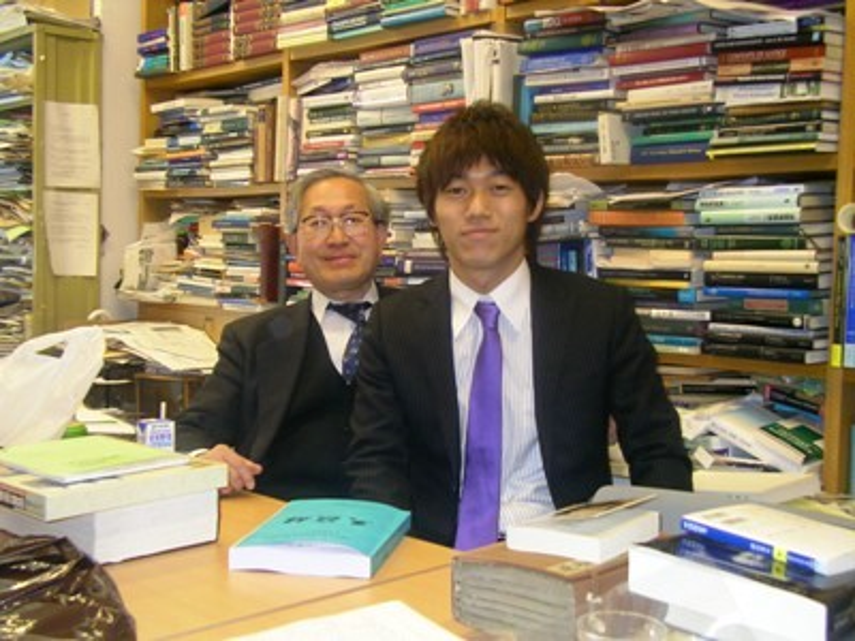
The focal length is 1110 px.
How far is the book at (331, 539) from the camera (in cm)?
153.0
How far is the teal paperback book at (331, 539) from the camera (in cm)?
153.0
